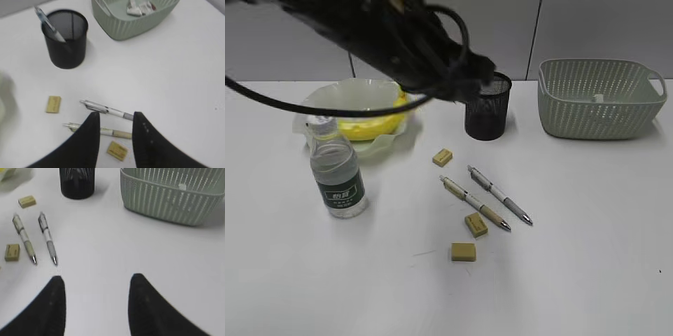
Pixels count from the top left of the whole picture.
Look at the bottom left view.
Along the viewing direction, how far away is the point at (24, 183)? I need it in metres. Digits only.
0.596
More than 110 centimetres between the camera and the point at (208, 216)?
No.
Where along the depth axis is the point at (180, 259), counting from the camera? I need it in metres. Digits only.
0.468
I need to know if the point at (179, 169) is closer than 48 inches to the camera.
Yes.
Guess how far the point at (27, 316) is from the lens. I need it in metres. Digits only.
0.083
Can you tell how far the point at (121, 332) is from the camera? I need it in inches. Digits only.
14.6
